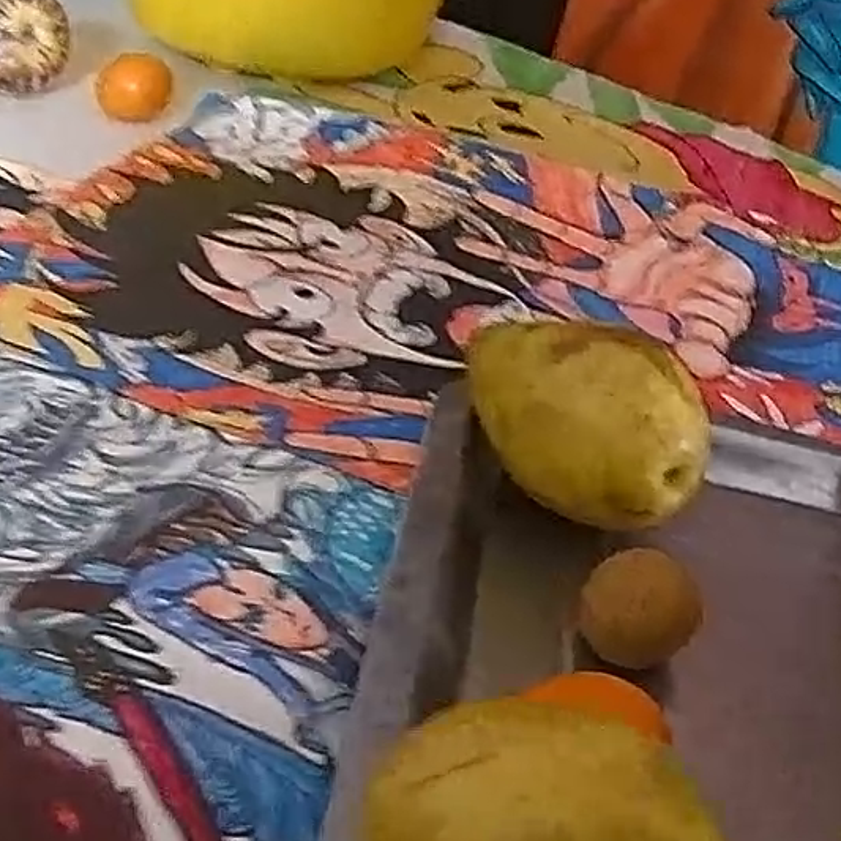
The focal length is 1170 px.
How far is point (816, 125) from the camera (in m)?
0.907
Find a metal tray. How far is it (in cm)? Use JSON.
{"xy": [799, 695], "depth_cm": 27.8}
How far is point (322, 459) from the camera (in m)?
0.300
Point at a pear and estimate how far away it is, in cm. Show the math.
Position in the image: (597, 417)
Endpoints: (482, 426), (709, 426)
Size in the image = 709 - 482 = 227 px
Real size ≈ 5.8 cm
Distance = focal length · real size / size in the image = 1170 · 5.8 / 227 = 29.9 cm
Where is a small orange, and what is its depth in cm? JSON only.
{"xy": [133, 89], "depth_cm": 45.4}
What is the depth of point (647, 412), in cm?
28.3
